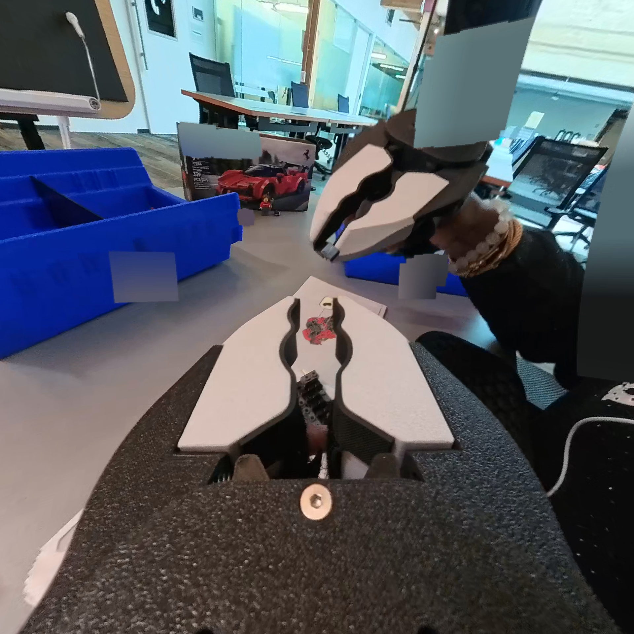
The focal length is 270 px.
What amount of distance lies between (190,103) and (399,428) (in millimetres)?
5712

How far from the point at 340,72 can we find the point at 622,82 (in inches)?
165.09

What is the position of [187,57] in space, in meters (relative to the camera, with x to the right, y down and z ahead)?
(-1.946, -3.900, 3.994)

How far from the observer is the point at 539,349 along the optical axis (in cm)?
31.7

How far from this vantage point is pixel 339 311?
120 millimetres

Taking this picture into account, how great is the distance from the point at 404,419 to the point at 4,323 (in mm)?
310

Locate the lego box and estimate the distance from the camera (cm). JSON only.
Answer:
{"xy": [247, 178], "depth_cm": 56.1}

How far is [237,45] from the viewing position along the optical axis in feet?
13.677

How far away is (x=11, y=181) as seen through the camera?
1.023ft

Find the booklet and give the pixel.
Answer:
(368,304)

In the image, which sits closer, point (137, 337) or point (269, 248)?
point (137, 337)

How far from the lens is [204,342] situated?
283 mm

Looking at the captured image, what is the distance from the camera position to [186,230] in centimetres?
31.3

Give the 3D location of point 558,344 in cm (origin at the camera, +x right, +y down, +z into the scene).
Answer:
(27.1, 3.1, 29.9)

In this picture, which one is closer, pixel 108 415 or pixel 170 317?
pixel 108 415

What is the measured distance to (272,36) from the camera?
13.949 ft

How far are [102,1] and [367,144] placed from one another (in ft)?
1.531

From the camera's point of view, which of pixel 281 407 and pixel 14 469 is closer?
pixel 281 407

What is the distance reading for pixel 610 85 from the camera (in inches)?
148.37
